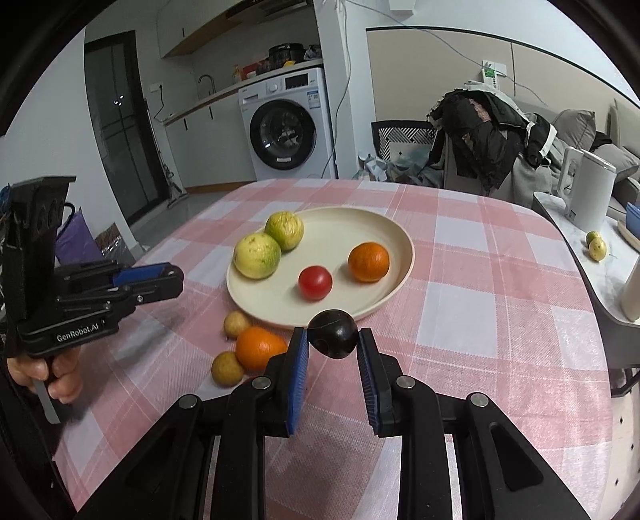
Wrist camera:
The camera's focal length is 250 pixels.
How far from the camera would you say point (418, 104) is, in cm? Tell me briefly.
From where the picture was taken, point (418, 104) is about 145.0 centimeters away.
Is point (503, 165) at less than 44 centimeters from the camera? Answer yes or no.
No
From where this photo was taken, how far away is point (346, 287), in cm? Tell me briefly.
Looking through the camera, point (346, 287) is about 24.2 centimeters away.
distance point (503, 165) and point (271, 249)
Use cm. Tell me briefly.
The 3D distance between point (503, 165) and point (271, 249) comes to 109.6 centimeters.
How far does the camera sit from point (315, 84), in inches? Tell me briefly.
Along the camera's viewing axis, point (315, 84) is 42.3 inches out.
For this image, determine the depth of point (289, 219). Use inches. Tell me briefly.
The distance between the lens and point (289, 219) is 10.9 inches.
